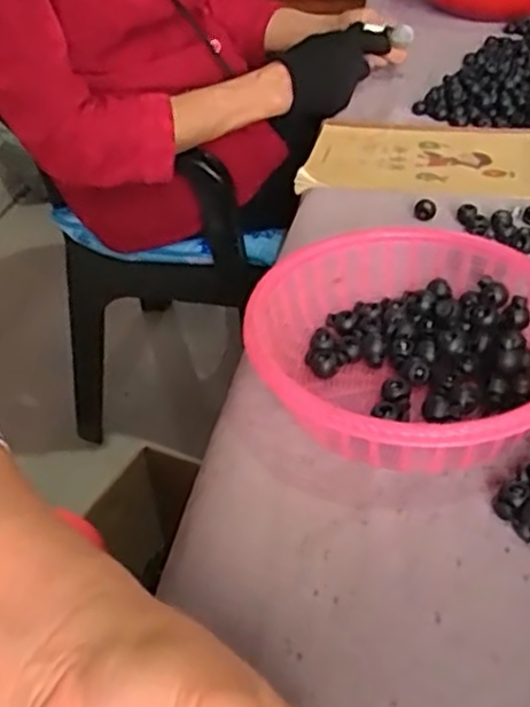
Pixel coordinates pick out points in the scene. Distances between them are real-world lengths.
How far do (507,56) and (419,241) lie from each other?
20.45 inches

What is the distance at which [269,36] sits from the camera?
3.130 feet

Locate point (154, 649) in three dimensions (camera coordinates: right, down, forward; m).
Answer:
(-0.033, 0.088, 0.230)

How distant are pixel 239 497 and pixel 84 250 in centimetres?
67.9

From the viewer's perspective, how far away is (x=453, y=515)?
0.351 meters

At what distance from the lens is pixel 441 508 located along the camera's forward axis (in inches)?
13.94

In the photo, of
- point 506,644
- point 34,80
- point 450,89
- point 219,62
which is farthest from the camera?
point 219,62

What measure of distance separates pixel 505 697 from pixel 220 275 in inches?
27.41

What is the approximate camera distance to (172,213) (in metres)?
0.909

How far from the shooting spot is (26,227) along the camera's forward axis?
1793mm

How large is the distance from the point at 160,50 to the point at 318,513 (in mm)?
635

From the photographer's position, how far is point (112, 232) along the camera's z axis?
941 millimetres

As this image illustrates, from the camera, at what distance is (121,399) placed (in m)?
1.512

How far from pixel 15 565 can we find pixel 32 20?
1.891 feet

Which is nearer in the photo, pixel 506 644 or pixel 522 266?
pixel 506 644

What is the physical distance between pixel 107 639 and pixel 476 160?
541 millimetres

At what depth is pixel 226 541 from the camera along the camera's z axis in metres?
0.350

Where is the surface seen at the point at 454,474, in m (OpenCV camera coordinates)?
(0.092, 0.059, 0.367)

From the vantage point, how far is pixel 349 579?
1.074 ft

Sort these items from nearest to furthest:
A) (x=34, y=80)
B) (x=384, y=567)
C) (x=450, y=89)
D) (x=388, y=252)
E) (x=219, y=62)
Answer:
(x=384, y=567), (x=388, y=252), (x=34, y=80), (x=450, y=89), (x=219, y=62)

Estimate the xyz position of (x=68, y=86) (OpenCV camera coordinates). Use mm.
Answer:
(-190, -258, 719)

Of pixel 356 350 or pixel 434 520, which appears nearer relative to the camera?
pixel 434 520

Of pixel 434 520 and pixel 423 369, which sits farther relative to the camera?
pixel 423 369
